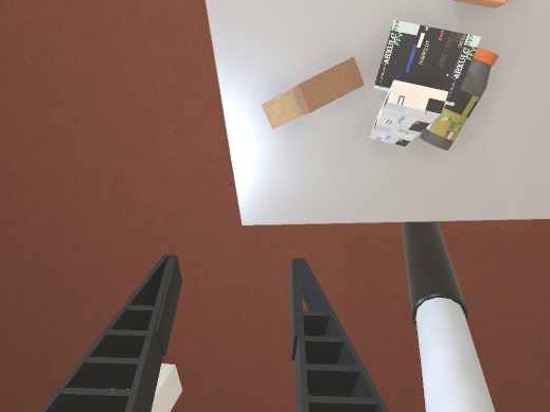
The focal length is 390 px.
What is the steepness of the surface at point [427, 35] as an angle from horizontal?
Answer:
0 degrees
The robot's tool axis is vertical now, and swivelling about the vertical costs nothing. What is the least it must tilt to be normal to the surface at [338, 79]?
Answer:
31 degrees
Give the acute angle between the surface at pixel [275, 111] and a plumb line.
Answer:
90 degrees
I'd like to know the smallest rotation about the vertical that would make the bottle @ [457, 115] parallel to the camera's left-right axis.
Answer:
69 degrees
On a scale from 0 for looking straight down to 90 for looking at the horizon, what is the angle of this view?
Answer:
24 degrees
